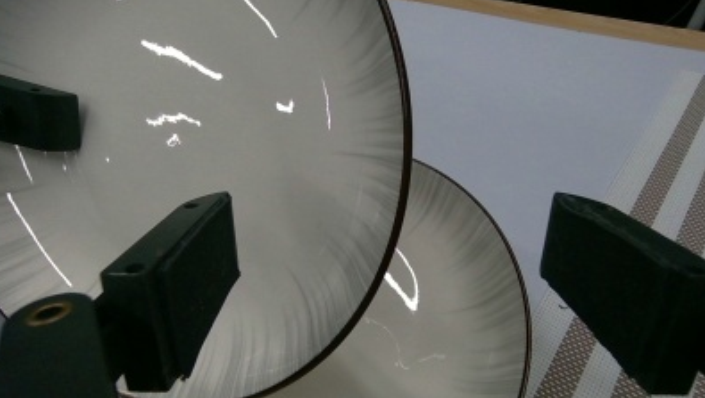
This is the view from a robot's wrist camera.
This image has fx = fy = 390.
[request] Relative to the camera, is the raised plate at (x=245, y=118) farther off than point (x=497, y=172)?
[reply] no
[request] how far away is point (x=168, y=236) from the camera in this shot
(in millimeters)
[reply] It's 72 millimeters away.
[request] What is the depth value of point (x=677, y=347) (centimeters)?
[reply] 6.7 centimeters, roughly.
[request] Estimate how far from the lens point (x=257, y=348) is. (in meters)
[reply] Its depth is about 0.130 meters.
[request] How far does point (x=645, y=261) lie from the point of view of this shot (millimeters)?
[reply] I'd estimate 70 millimeters.
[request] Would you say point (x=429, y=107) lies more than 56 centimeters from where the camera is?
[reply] no
